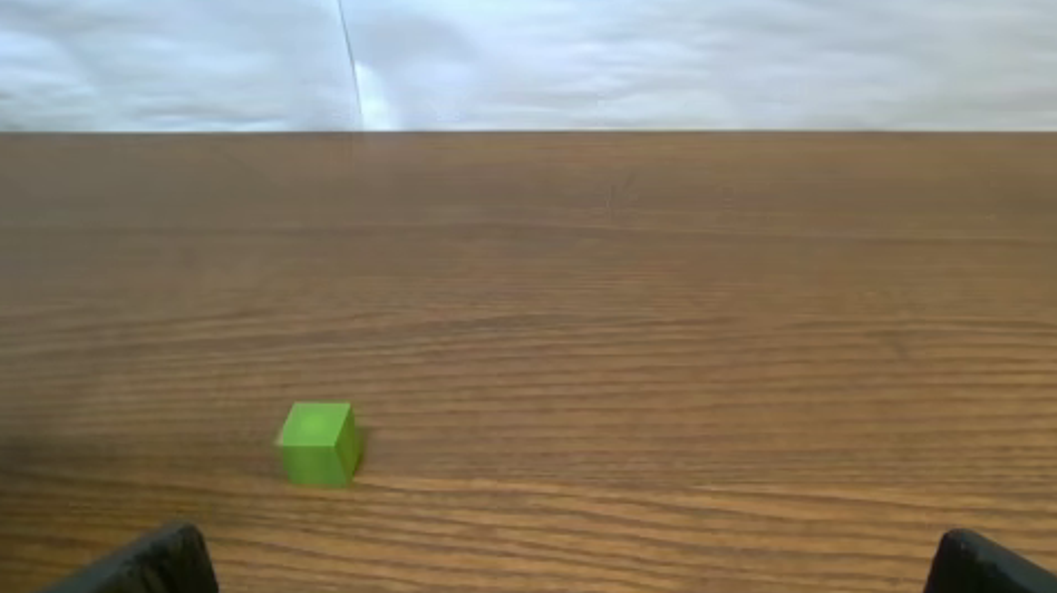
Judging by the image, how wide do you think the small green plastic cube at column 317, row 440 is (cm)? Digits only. 3.4
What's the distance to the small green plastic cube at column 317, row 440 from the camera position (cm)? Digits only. 31.6
